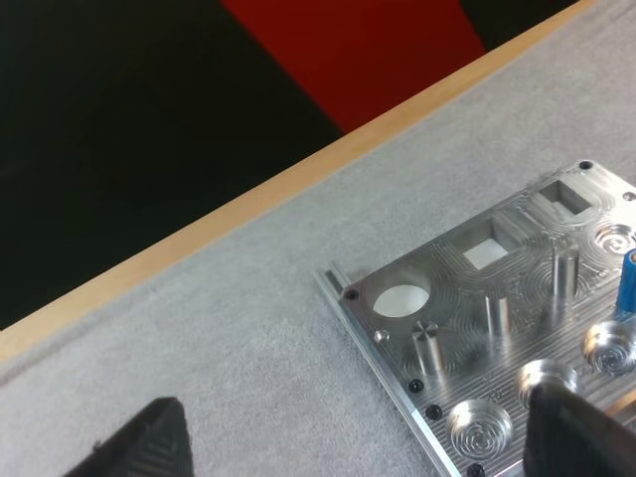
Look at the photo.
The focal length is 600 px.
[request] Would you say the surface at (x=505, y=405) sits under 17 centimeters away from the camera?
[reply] no
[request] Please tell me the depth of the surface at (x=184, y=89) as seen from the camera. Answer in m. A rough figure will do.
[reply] 0.92 meters
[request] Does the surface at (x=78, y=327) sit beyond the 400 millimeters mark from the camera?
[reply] yes
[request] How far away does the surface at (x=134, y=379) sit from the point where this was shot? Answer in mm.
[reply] 550 millimeters
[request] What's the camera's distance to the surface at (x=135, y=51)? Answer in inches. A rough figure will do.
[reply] 34 inches
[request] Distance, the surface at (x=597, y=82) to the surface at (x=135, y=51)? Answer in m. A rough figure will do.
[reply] 0.60 meters
